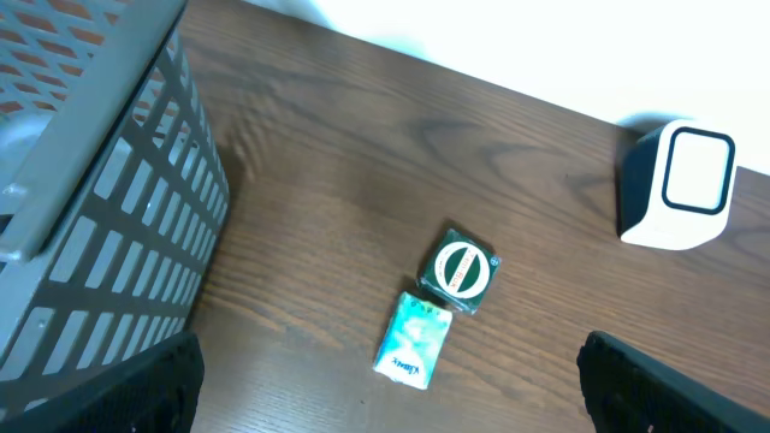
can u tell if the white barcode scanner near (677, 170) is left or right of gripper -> right
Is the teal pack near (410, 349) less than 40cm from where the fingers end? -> yes
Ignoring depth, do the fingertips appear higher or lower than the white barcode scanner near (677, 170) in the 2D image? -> lower
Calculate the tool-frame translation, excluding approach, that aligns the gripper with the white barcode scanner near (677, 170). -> right: 29.5cm and down: 5.8cm
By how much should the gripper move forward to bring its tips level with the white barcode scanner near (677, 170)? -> 30.4cm
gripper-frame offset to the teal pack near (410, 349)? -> right: 2.1cm, down: 19.0cm and forward: 19.3cm
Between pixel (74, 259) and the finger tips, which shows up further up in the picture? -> pixel (74, 259)
